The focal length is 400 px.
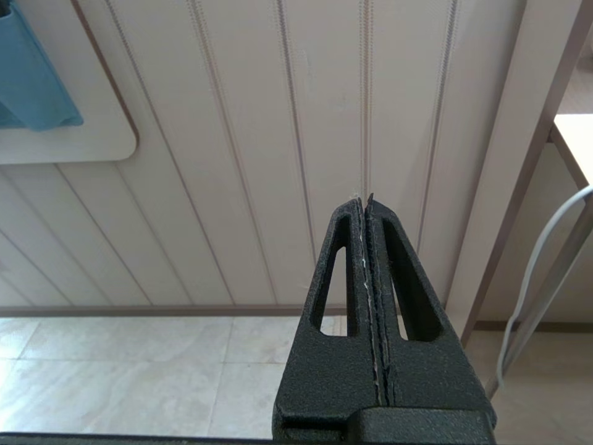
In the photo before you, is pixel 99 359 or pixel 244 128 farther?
pixel 99 359

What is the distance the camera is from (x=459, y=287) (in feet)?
2.701

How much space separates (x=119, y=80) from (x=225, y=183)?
230mm

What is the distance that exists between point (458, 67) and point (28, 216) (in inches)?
33.13

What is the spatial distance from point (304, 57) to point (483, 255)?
0.418 meters

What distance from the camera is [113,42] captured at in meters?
0.572

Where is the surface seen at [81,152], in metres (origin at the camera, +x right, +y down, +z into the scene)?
(-0.357, -0.116, 0.697)

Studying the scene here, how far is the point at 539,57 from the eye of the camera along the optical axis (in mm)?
421

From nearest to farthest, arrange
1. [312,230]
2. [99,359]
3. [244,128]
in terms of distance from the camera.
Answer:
[244,128] → [312,230] → [99,359]

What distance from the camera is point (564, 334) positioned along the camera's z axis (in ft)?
3.008

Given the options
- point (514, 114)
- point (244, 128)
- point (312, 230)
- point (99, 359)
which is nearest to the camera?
point (514, 114)

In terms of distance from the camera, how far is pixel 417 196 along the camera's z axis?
2.389 ft

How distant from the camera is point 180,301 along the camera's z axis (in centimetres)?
103.1

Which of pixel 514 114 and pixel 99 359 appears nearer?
pixel 514 114

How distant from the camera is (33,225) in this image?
858mm

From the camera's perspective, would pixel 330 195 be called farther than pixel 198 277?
No

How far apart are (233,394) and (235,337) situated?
0.137 meters

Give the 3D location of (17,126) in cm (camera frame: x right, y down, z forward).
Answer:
(-43.6, -15.1, 66.3)

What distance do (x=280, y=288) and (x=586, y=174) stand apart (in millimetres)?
715

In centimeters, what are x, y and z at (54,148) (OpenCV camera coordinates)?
(-39.9, -12.2, 69.5)

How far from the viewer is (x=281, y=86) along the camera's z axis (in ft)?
1.966

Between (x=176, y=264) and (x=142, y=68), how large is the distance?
0.456 m

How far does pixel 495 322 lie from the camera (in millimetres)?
948
